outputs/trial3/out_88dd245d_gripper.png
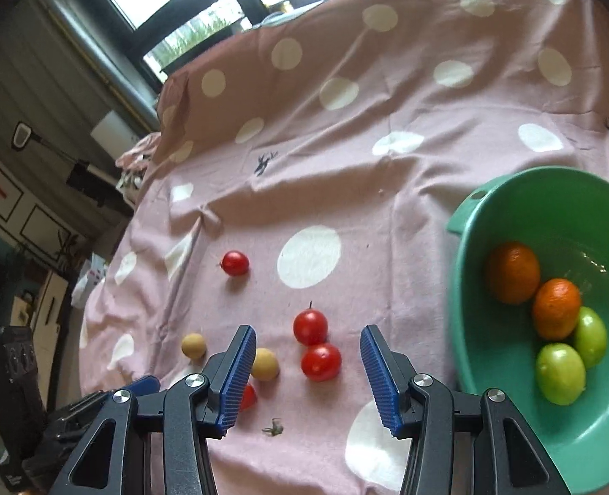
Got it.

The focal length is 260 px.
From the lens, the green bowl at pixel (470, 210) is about 13.1 centimeters away.
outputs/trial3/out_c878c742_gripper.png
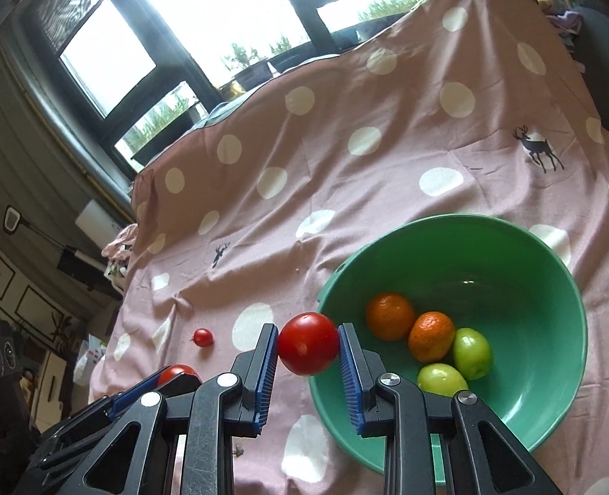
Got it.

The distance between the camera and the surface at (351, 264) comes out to 21.9 centimeters.
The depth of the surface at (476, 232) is 18.7 centimeters.
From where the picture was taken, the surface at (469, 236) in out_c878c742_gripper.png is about 19.4 centimeters away.
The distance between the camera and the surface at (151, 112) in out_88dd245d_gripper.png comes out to 93.9 centimeters.
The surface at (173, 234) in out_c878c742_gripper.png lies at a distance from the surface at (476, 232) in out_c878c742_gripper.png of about 68.0 centimeters.
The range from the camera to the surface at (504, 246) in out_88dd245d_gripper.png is 14.2 centimeters.
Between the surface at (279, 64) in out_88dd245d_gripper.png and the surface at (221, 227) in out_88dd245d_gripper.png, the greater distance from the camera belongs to the surface at (279, 64) in out_88dd245d_gripper.png.
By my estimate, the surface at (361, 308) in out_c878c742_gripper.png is 23.0 centimeters from the camera.
